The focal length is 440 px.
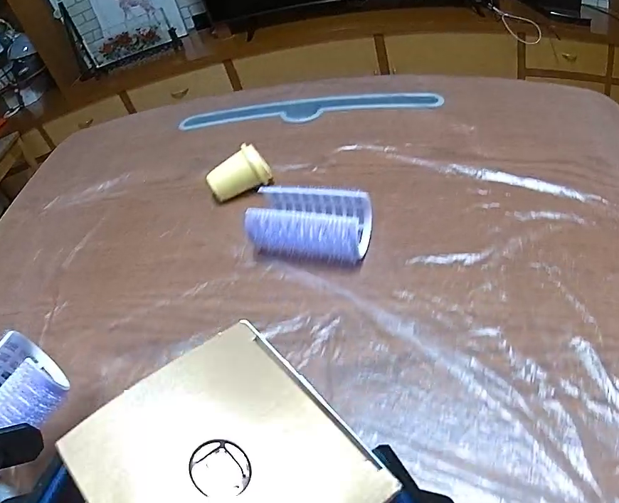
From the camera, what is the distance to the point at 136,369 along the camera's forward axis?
0.783ft

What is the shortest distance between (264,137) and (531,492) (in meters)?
0.34

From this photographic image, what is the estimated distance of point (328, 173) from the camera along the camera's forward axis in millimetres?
337

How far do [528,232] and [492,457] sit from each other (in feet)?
0.50

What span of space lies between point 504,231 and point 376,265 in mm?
91

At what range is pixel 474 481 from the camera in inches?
6.56

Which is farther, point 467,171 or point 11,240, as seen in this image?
point 11,240

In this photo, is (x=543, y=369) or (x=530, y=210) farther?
(x=530, y=210)

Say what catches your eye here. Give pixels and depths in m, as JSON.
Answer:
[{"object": "flat brown cardboard box", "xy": [228, 479], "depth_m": 0.079}, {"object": "plastic-covered brown counter", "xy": [534, 329], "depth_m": 0.215}, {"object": "yellow plastic cup", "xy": [239, 174], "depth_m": 0.319}]

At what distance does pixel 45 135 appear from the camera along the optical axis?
5.674 ft

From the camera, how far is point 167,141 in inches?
17.15

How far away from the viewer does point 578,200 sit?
0.917 feet

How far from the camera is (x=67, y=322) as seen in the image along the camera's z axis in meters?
0.28

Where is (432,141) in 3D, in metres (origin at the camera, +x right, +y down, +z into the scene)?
(0.104, -0.094, 0.349)

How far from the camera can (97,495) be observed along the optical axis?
0.241ft

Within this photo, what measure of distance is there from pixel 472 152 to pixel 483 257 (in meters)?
0.12

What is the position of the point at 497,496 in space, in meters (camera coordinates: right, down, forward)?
(0.089, 0.101, 0.159)

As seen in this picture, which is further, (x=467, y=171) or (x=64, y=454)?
(x=467, y=171)
